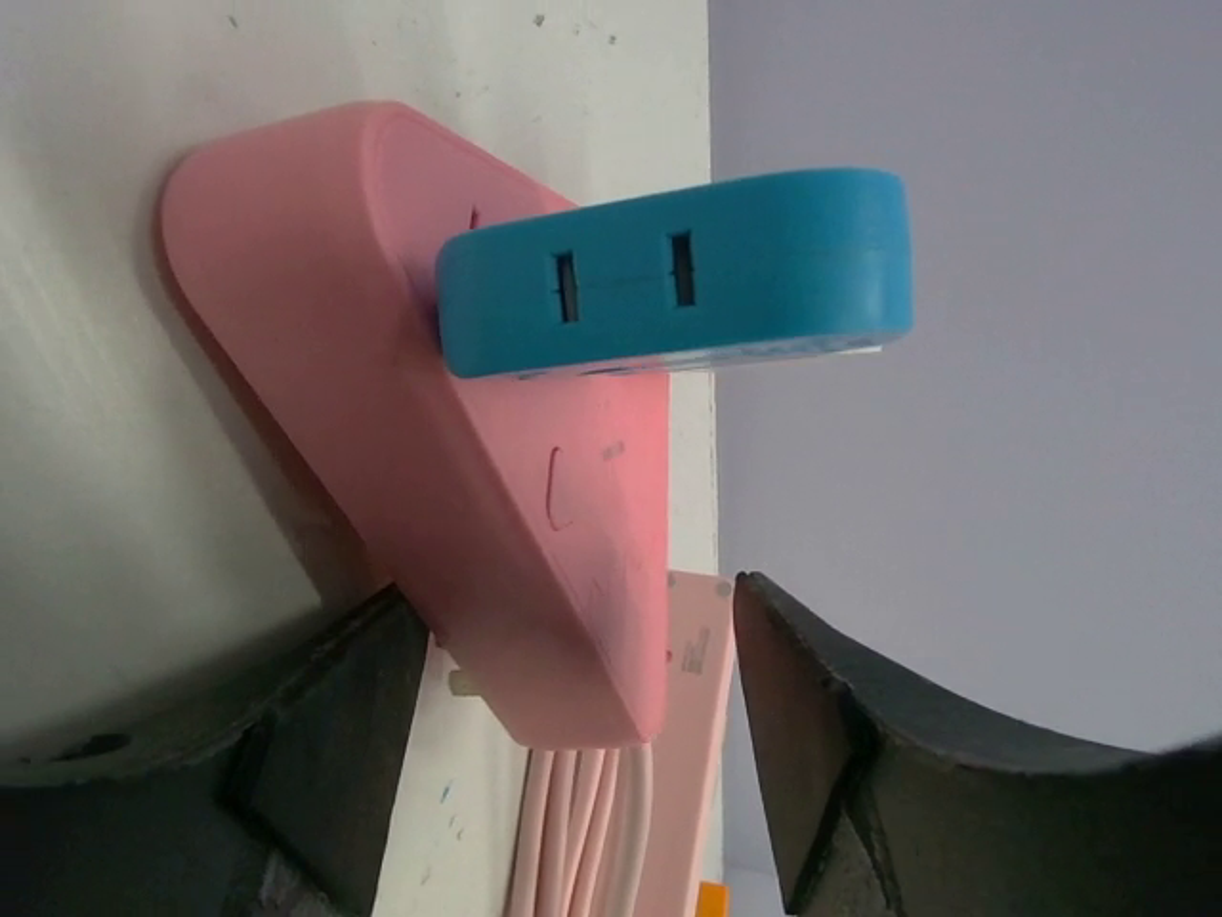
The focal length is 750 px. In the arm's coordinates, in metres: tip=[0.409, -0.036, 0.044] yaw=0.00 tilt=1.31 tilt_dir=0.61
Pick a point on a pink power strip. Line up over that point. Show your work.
Pink power strip: pixel (506, 497)
Where the gripper would land: (411, 564)
Gap right in the picture ≈ -0.036 m, after correcting for the viewing angle (in raw pixels, the point is right of the landing spot)
Gap up in the picture ≈ 0.030 m
Picture right, in the arm's axes = (cos(yaw), sin(yaw)) = (cos(0.00), sin(0.00)) = (1.000, 0.000)
Picture up, in the arm's axes = (-sin(yaw), cos(yaw)) = (0.000, 1.000)
Move = gap right · picture right + gap up · picture up = -0.036 · (1.000, 0.000) + 0.030 · (0.000, 1.000) = (-0.036, 0.030) m
Goal = tip + move = (0.409, -0.036) + (-0.036, 0.030) = (0.373, -0.006) m
Length of the move = √((-0.036)² + 0.030²) = 0.047 m
Lined up already (within 0.02 m)? 0.047 ≥ 0.02, so no
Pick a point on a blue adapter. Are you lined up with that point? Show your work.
Blue adapter: pixel (778, 266)
Where the gripper would land: (411, 564)
Gap right in the picture ≈ -0.051 m, after correcting for the viewing angle (in raw pixels, the point is right of the landing spot)
Gap up in the picture ≈ 0.062 m
Picture right, in the arm's axes = (cos(yaw), sin(yaw)) = (cos(0.00), sin(0.00)) = (1.000, 0.000)
Picture up, in the arm's axes = (-sin(yaw), cos(yaw)) = (0.000, 1.000)
Move = gap right · picture right + gap up · picture up = -0.051 · (1.000, 0.000) + 0.062 · (0.000, 1.000) = (-0.051, 0.062) m
Goal = tip + move = (0.409, -0.036) + (-0.051, 0.062) = (0.358, 0.026) m
Length of the move = √((-0.051)² + 0.062²) = 0.080 m
Lined up (within 0.02 m)? 0.080 ≥ 0.02, so no
